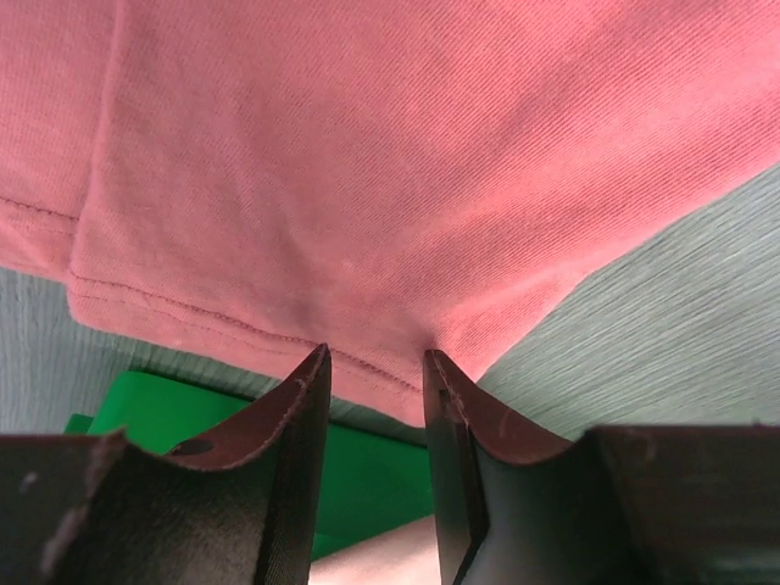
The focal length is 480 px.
Aligning the TCP with the cloth at 248,182 requires a shift to the left.
The z-distance from the camera to the cloth at 248,182 is 11.2 centimeters.
